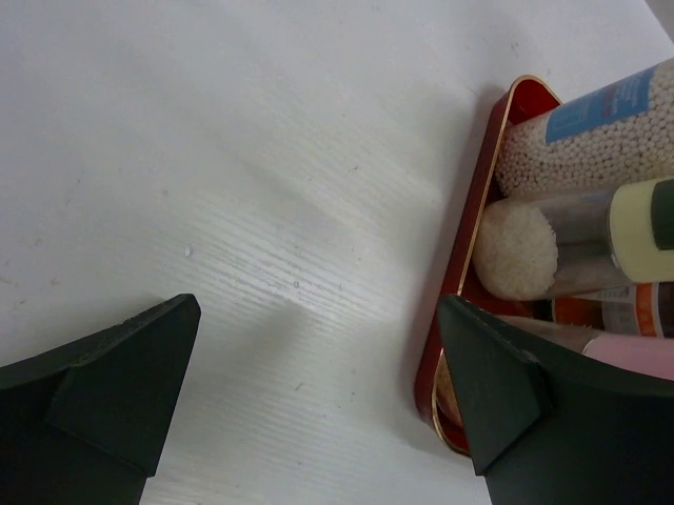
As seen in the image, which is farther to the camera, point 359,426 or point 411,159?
point 411,159

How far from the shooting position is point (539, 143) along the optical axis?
0.775 ft

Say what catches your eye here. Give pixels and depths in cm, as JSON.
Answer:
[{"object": "red tray", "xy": [476, 210], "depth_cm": 23.0}, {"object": "condiment bottles", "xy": [590, 138], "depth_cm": 21.2}]

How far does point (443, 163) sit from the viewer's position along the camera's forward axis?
0.24 m

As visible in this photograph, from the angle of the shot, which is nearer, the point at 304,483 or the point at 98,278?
the point at 98,278

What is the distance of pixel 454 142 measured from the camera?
9.90 inches

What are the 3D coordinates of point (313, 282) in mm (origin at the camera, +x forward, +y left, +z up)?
(191, 7, -11)

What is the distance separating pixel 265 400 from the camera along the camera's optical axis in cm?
17.4

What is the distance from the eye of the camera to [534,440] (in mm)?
79

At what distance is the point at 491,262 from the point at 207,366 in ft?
0.53

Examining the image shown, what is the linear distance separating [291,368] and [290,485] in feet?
0.16

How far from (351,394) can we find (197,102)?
0.484ft

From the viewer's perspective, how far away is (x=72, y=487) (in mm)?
82

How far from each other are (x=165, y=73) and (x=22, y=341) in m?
0.11

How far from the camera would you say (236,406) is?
167mm

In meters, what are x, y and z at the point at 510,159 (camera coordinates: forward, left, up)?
(0.252, -0.112, 0.061)

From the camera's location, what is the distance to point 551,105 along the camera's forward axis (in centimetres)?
28.3

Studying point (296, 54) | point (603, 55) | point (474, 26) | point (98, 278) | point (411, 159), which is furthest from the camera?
point (603, 55)
